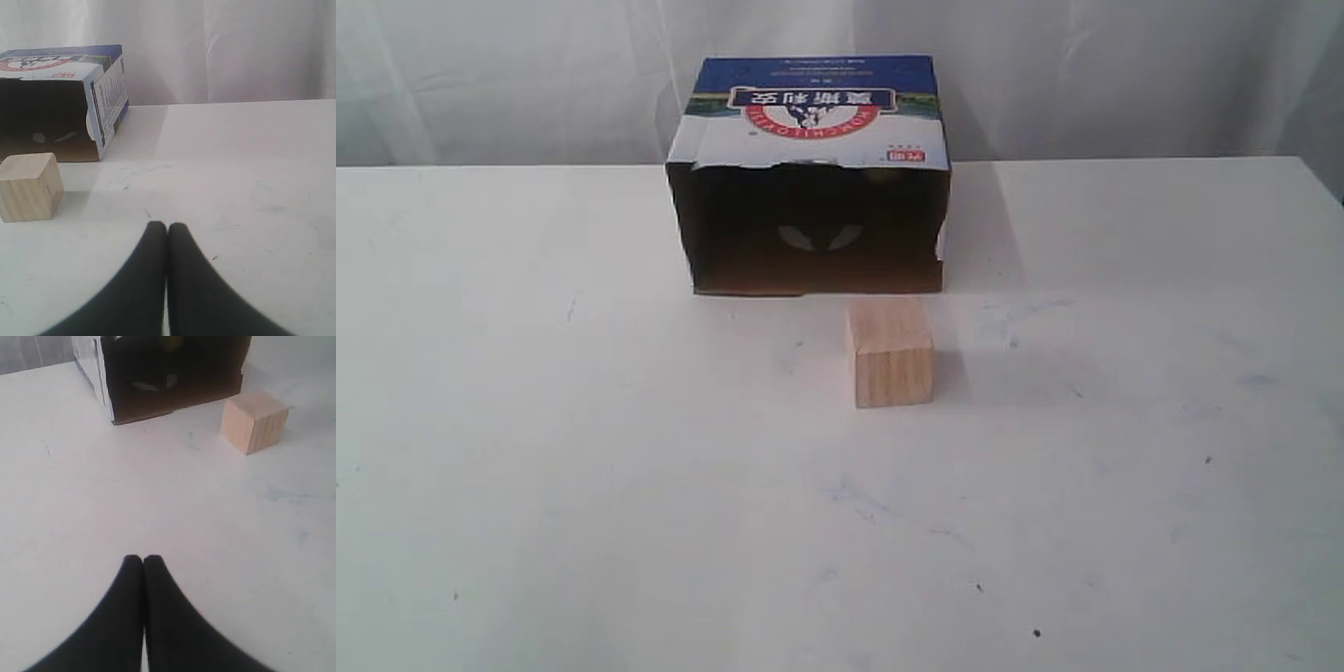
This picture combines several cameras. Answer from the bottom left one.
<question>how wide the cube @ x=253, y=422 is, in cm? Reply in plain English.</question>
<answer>The real width of the cube @ x=253, y=422 is roughly 8.9 centimeters.</answer>
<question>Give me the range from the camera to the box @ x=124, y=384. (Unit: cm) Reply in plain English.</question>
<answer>The distance between the lens and the box @ x=124, y=384 is 52.1 centimeters.</answer>
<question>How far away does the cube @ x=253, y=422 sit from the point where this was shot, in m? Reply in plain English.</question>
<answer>In camera coordinates, the cube @ x=253, y=422 has a depth of 0.450 meters.</answer>
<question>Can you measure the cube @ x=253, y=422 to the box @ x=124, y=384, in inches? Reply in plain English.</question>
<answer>A string stretched from the cube @ x=253, y=422 to the box @ x=124, y=384 would measure 7.8 inches.</answer>
